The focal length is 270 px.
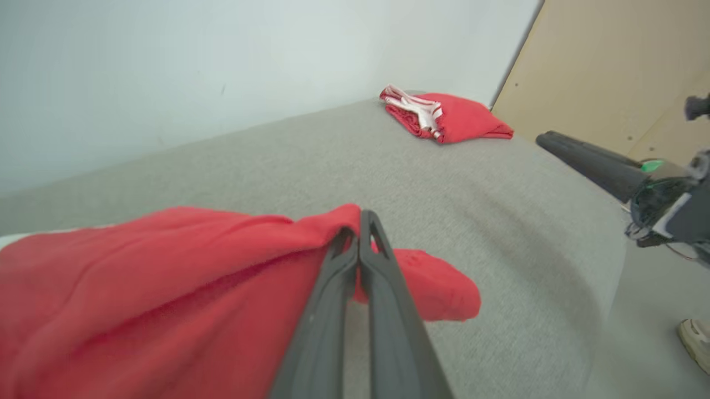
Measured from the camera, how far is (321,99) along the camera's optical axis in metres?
0.610

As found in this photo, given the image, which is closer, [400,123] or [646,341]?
[400,123]

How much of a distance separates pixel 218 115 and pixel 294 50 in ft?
0.598

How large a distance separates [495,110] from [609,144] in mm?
465

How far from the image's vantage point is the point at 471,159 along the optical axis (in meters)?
0.390

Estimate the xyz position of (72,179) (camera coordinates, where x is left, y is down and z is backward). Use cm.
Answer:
(30.3, -1.4, -28.0)

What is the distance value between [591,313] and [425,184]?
0.647 ft

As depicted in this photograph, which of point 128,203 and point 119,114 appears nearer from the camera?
point 128,203

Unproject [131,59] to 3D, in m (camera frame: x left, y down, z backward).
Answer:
(0.298, -0.179, -0.353)

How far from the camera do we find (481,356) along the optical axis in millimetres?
196

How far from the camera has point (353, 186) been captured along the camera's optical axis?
0.989 ft

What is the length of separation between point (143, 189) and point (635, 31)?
55.42 inches

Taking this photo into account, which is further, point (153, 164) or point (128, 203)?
point (153, 164)

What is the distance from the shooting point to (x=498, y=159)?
1.349ft

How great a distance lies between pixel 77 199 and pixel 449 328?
35.3 centimetres

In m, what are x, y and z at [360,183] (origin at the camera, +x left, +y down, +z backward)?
(-0.008, -0.009, -0.306)

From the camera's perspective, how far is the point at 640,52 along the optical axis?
0.859 metres

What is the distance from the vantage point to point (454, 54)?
2.779 ft

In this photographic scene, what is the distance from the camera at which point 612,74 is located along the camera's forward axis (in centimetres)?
93.6

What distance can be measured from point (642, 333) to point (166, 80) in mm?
1090

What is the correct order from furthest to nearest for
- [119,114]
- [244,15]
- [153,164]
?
[244,15] > [119,114] > [153,164]

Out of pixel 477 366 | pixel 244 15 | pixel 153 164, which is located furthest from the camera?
pixel 244 15

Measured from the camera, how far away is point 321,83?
586 mm
